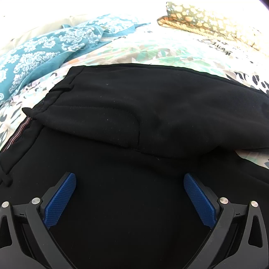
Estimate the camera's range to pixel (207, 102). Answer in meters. 0.140 m
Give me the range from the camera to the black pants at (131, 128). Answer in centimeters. 11.0 cm
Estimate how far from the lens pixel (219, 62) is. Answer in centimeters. 27.9 cm
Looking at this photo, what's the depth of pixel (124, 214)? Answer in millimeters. 84 mm
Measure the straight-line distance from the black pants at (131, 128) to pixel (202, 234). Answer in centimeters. 11.3 cm
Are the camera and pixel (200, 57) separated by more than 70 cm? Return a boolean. false
